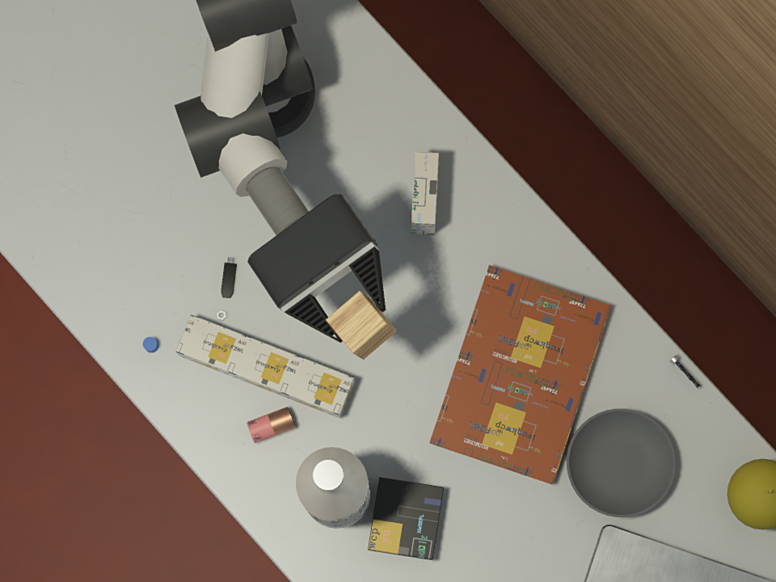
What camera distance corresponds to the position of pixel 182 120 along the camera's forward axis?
228.4 cm

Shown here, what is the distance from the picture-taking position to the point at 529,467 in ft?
8.012

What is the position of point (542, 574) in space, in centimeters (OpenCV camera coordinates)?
(17.5, 32.0, 244.1)

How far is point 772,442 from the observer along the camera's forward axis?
10.234ft

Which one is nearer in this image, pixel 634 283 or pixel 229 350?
pixel 229 350

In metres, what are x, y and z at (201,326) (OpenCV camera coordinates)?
(-0.211, 0.041, 2.448)

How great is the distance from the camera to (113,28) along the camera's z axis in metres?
2.546

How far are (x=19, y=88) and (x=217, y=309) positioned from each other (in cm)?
35.2

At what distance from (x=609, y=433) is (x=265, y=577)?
801mm

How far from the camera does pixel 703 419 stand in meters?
2.468

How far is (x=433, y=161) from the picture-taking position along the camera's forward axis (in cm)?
244.9

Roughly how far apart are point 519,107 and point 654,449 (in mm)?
877

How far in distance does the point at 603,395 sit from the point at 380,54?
0.476 meters

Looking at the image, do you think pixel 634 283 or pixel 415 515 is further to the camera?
pixel 634 283

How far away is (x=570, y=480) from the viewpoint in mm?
2436

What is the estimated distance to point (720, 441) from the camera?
246.4 centimetres
